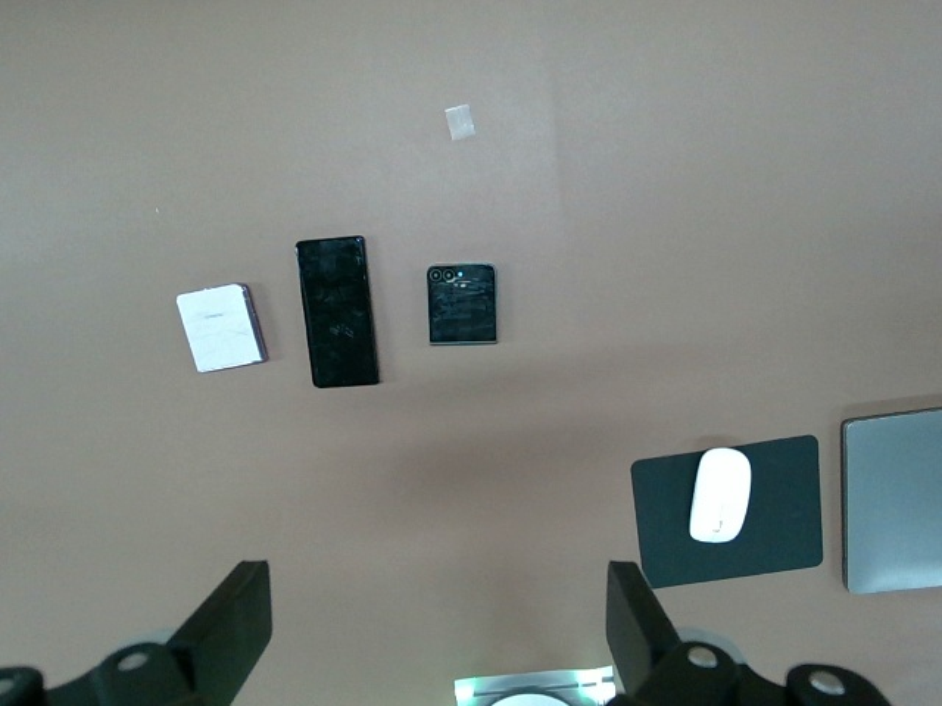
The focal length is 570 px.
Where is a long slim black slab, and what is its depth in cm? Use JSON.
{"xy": [339, 311], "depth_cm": 59.9}
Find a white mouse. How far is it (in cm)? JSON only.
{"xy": [723, 496], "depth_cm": 62.0}
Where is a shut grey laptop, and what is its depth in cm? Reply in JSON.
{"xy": [892, 499], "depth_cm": 63.1}
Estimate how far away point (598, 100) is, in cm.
55.5
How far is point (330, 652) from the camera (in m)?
0.697
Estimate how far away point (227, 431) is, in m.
0.641
